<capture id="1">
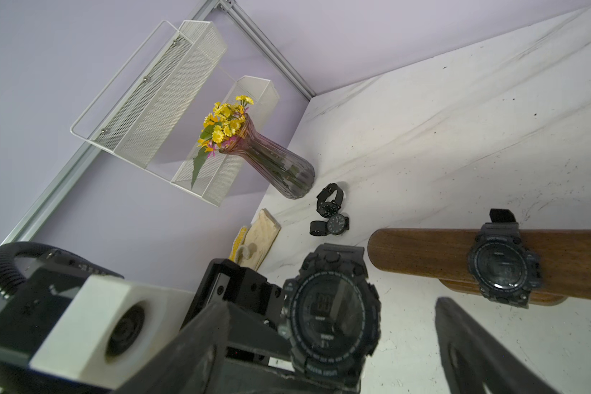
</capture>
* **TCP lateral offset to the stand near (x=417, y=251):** 10 centimetres right
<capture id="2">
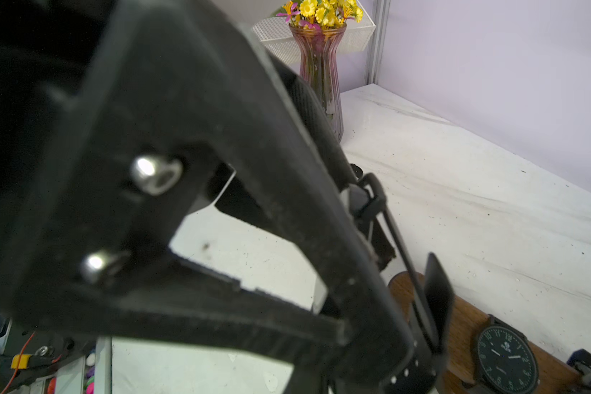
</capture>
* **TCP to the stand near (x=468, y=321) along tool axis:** 6 centimetres
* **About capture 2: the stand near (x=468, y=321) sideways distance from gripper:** 11 centimetres right
